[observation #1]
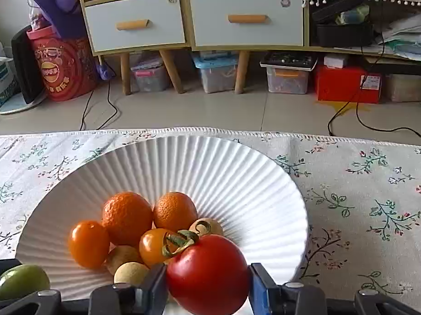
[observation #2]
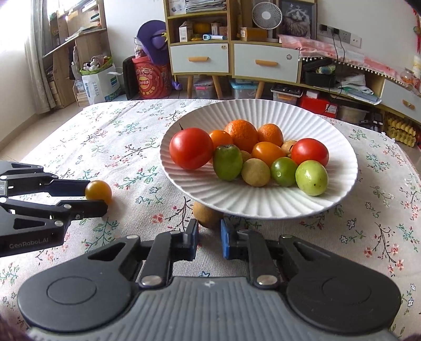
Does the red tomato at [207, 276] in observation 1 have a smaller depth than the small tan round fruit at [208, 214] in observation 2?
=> Yes.
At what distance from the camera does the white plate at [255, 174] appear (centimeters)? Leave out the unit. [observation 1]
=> 26.7
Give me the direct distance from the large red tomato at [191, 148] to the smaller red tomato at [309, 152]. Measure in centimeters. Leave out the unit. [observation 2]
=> 10.6
